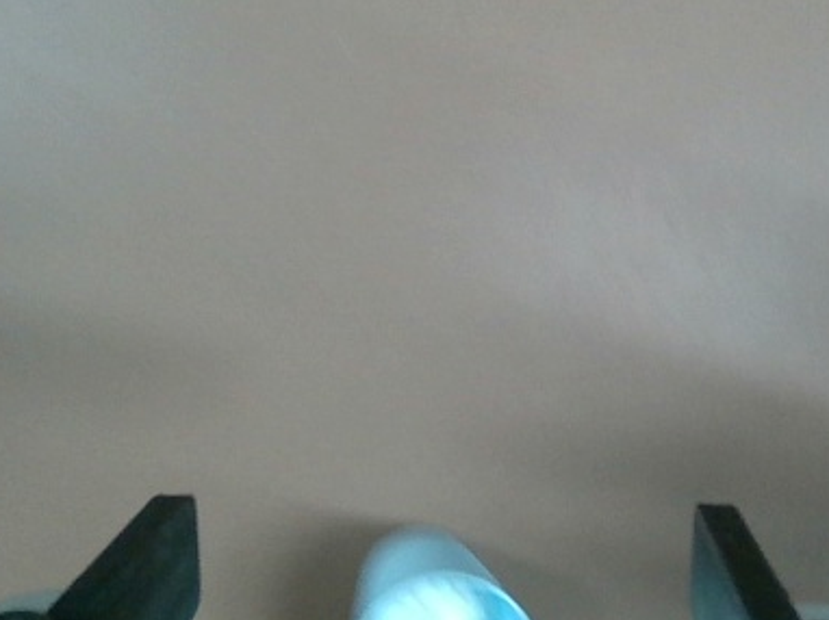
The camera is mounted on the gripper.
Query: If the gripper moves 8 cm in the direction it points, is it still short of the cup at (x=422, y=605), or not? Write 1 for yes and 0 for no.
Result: 1
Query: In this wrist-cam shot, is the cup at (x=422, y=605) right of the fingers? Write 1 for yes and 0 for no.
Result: 0
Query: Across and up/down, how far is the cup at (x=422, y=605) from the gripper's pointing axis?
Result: 2.1 cm to the left / 10.1 cm down
